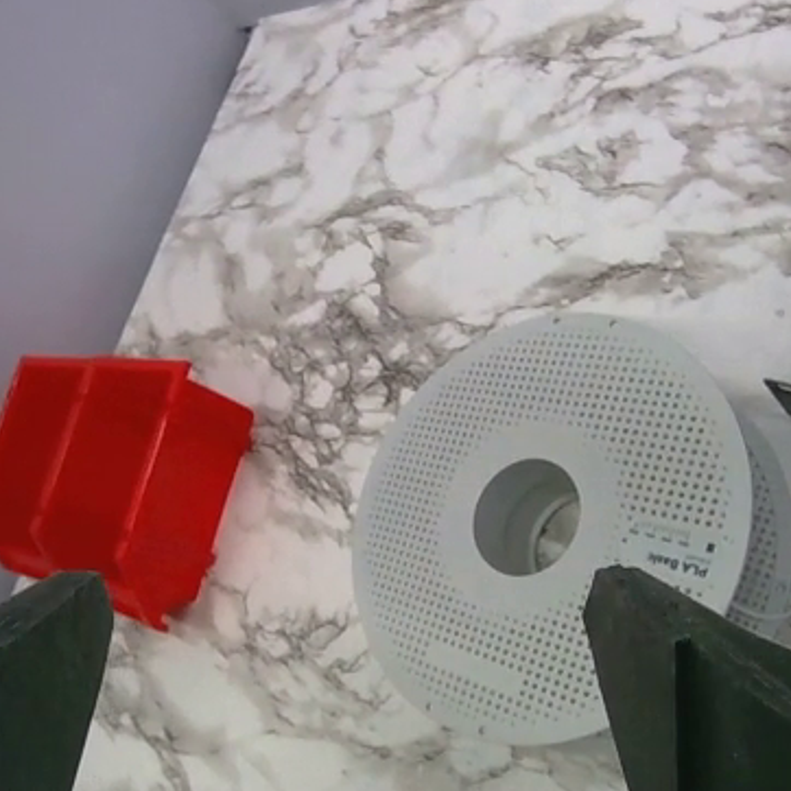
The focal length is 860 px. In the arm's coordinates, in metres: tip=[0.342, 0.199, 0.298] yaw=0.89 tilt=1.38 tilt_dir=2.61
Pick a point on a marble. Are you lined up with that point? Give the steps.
Marble: pixel (660, 138)
Spot straight below the gripper: (786, 760)
Gap right in the image ≈ 0.005 m (measured in the arm's xy plane; from this camera angle, the point appears left of the landing spot)
Gap up in the image ≈ 0.339 m
Image right, in the arm's axes = (cos(yaw), sin(yaw)) = (cos(0.89), sin(0.89)) = (0.629, 0.777)
Image up, in the arm's axes = (-sin(yaw), cos(yaw)) = (-0.777, 0.629)
Move = gap right · image right + gap up · image up = 0.005 · (0.629, 0.777) + 0.339 · (-0.777, 0.629) = (-0.260, 0.217) m
Goal = tip + move = (0.342, 0.199) + (-0.260, 0.217) = (0.082, 0.416) m
Length of the move = √((-0.260)² + 0.217²) = 0.339 m
Lined up (within 0.02 m)? 0.339 ≥ 0.02, so no
